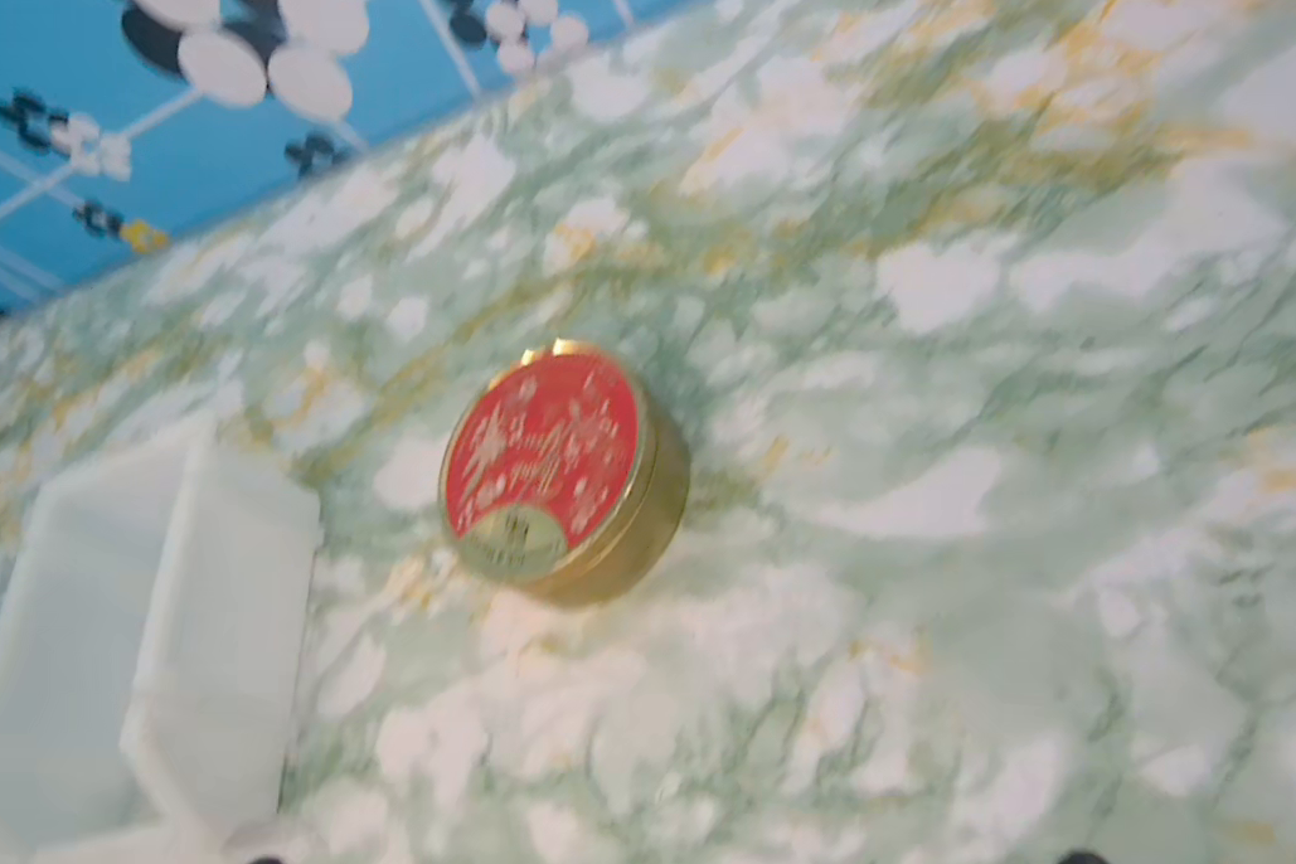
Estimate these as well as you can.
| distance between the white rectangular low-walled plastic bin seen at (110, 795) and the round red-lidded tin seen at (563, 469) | 289mm |
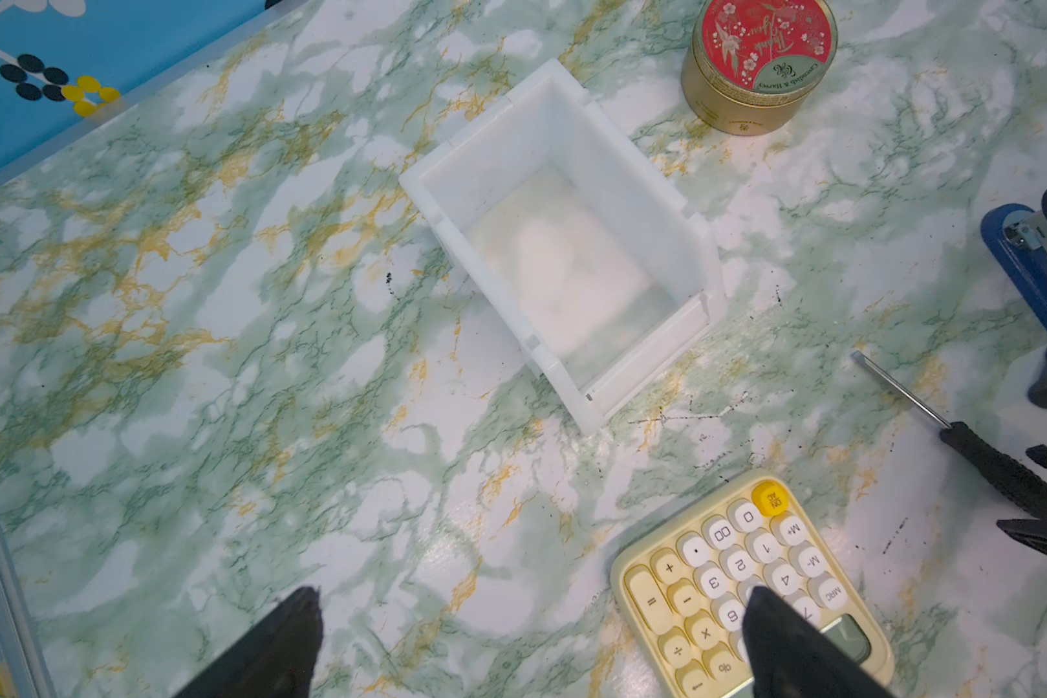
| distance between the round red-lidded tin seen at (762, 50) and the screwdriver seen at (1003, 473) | 305mm |
